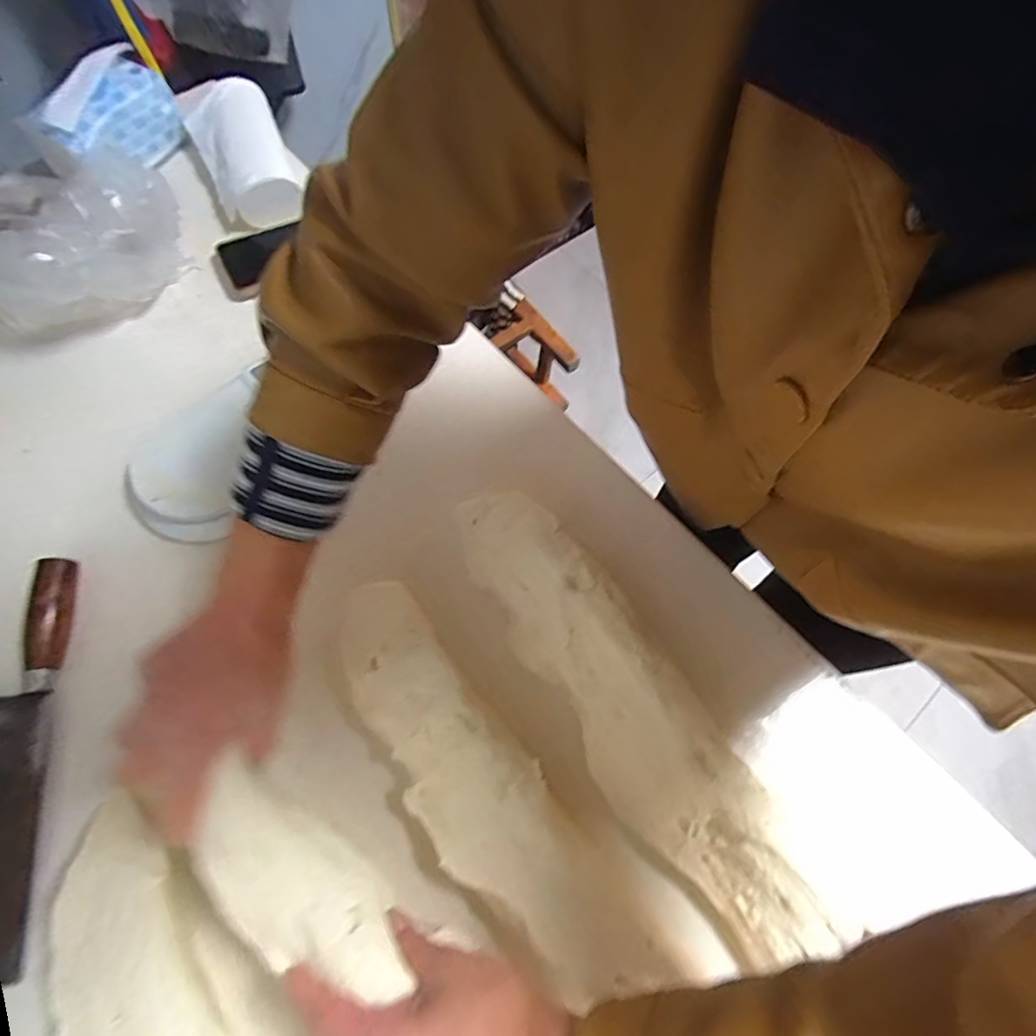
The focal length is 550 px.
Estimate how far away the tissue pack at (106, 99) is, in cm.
58.6
